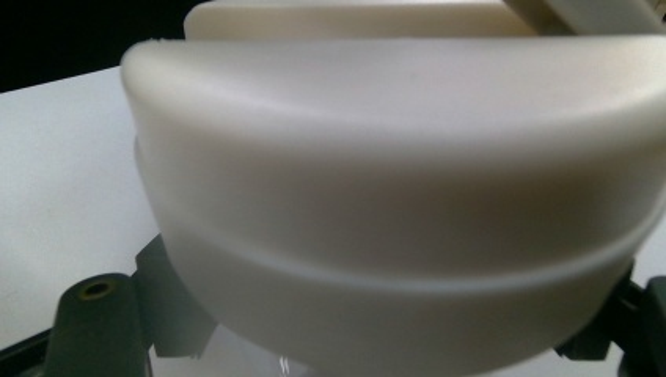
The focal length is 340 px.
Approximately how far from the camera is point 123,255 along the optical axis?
16.6 centimetres

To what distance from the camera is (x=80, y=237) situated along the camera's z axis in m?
0.17

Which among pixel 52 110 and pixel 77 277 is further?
pixel 52 110

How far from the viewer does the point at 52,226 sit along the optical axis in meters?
0.18

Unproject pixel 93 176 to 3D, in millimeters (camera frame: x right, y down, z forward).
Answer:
(-152, -7, 216)

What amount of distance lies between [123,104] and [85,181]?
0.393 ft

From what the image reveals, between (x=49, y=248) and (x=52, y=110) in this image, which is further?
(x=52, y=110)

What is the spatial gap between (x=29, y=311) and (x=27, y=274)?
0.02 meters

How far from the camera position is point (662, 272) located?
163mm

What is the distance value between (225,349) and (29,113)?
11.43 inches

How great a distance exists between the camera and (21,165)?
0.22 metres

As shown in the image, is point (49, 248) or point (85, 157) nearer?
point (49, 248)

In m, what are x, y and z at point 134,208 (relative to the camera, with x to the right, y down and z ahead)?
(-0.113, 0.011, 0.193)

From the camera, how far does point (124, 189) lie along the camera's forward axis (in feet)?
0.68

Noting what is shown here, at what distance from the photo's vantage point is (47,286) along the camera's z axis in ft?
0.49

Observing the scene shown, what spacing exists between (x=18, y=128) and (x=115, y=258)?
190 millimetres

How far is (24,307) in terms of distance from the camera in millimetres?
142

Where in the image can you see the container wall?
(393, 195)
